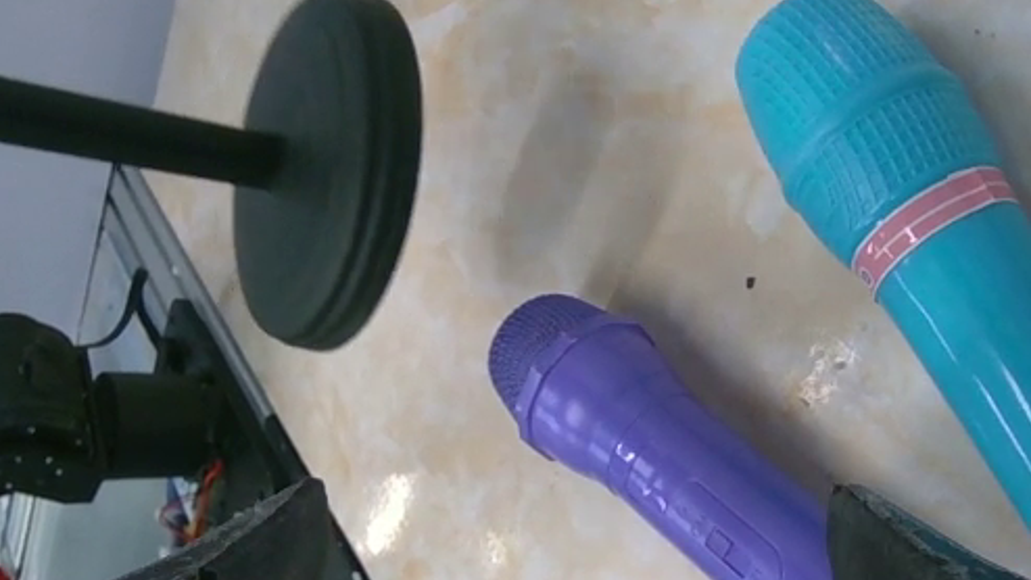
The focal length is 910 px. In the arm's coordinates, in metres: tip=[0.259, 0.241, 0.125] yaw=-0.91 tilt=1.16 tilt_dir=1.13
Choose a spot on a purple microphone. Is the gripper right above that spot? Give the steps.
Purple microphone: pixel (604, 407)
Spot straight below the gripper: (908, 486)
Error right in the picture: about -0.068 m
Error up in the picture: about 0.021 m
Picture right, in the arm's axes = (cos(yaw), sin(yaw)) = (cos(-0.91), sin(-0.91)) = (0.614, -0.790)
Picture up, in the arm's axes = (-sin(yaw), cos(yaw)) = (0.790, 0.614)
Move = error right * picture right + error up * picture up = -0.068 * (0.614, -0.790) + 0.021 * (0.790, 0.614) = (-0.025, 0.067) m
Goal = tip + move = (0.259, 0.241) + (-0.025, 0.067) = (0.234, 0.308) m
Length of the move = sqrt((-0.025)^2 + 0.067^2) = 0.072 m
Lined up (within 0.02 m)? 0.072 >= 0.02, so no
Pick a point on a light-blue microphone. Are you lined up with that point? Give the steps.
Light-blue microphone: pixel (862, 111)
Spot straight below the gripper: (908, 486)
Error right in the picture: about 0.016 m (measured parallel to the ground, though from here the point appears left of the landing spot)
Error up in the picture: about 0.080 m
Picture right, in the arm's axes = (cos(yaw), sin(yaw)) = (cos(-0.91), sin(-0.91)) = (0.614, -0.790)
Picture up, in the arm's axes = (-sin(yaw), cos(yaw)) = (0.790, 0.614)
Move = error right * picture right + error up * picture up = 0.016 * (0.614, -0.790) + 0.080 * (0.790, 0.614) = (0.073, 0.036) m
Goal = tip + move = (0.259, 0.241) + (0.073, 0.036) = (0.332, 0.277) m
Length of the move = sqrt(0.073^2 + 0.036^2) = 0.081 m
Lined up (within 0.02 m)? 0.081 >= 0.02, so no
